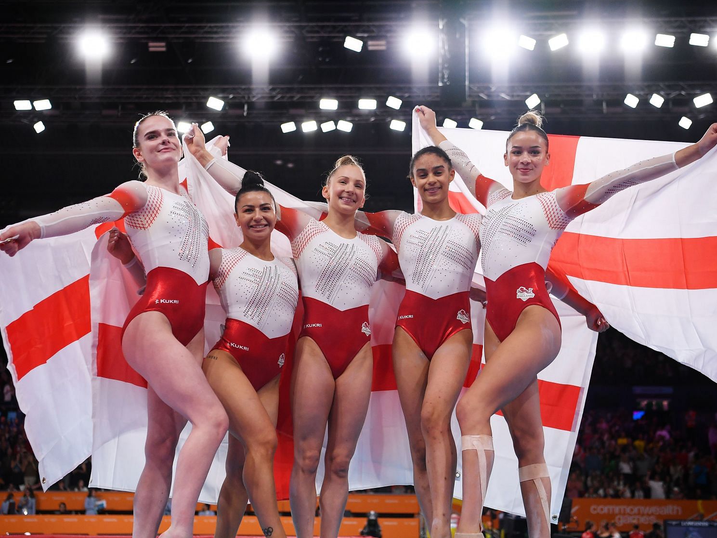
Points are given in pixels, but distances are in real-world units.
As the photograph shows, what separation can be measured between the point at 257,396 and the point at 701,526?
26.3 ft

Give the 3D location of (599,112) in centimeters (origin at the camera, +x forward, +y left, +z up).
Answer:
(1322, -401, 260)

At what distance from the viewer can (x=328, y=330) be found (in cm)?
409

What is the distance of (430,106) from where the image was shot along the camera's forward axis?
1239 centimetres

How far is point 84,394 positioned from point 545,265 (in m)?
2.73

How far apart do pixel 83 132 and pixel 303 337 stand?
14.9 meters

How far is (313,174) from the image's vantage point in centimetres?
1886

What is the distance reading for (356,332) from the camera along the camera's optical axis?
13.6 ft

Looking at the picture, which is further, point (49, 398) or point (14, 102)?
point (14, 102)

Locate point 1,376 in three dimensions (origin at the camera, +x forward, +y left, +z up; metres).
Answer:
(17.20, 7.74, -2.33)

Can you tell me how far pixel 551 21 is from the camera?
11.5 m

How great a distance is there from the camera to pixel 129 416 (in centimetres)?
436

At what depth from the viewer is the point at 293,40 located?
12.2 metres

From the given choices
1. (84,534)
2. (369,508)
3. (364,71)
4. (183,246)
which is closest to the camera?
(183,246)

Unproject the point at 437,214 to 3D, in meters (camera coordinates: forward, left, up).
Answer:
(4.38, -0.44, 0.30)

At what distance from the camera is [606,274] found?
5075 mm

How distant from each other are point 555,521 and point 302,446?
5.45 ft

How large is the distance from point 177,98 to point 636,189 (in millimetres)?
9511

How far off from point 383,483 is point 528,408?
50.6 inches

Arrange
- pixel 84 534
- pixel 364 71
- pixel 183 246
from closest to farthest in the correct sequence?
pixel 183 246 < pixel 84 534 < pixel 364 71

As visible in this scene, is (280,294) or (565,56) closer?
(280,294)

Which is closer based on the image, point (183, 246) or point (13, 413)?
point (183, 246)

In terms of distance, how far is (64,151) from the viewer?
57.2 ft
